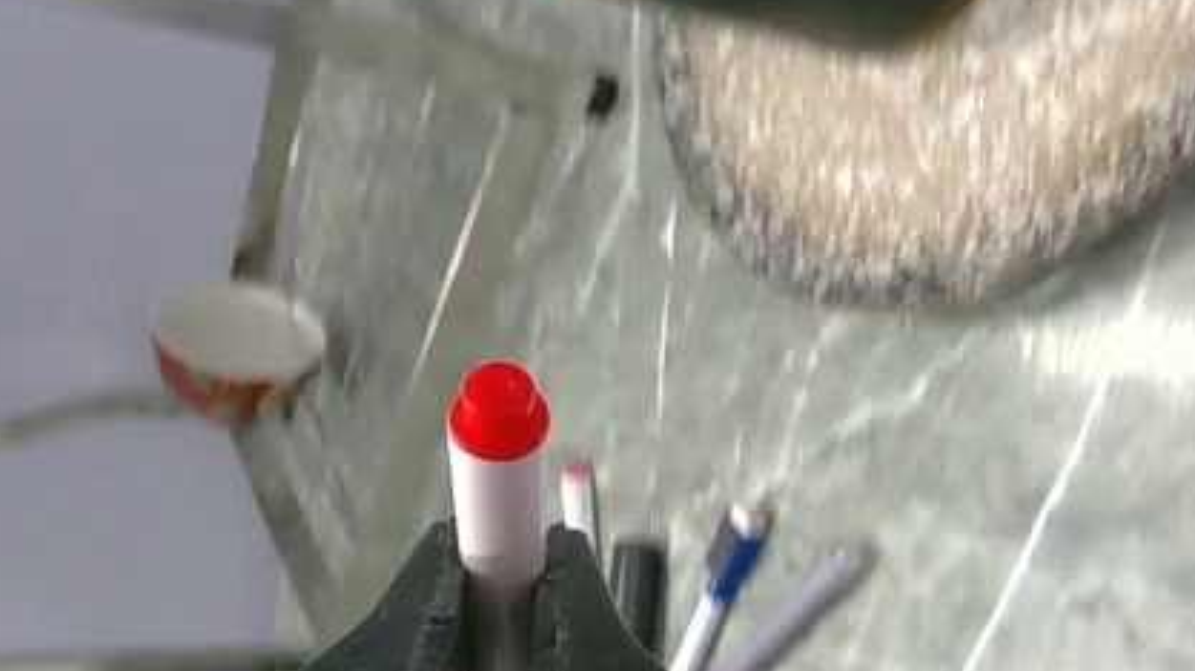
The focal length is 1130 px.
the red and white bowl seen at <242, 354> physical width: 0.11 meters
